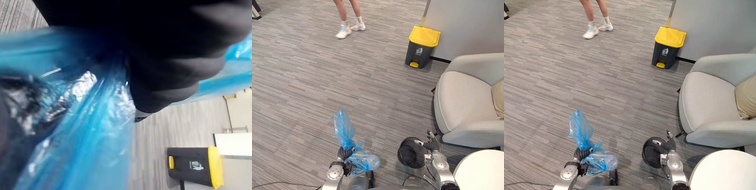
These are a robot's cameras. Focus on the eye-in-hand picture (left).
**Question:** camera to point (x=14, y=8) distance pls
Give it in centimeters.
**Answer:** 59.6 centimeters.

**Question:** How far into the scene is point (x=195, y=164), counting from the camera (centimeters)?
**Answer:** 115.9 centimeters.

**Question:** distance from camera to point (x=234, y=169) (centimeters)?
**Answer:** 119.9 centimeters.

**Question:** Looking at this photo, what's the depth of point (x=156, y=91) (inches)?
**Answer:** 2.8 inches.

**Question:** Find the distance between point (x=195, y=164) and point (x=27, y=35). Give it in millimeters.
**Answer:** 1456 millimeters.

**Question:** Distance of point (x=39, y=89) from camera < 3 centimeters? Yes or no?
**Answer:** No.

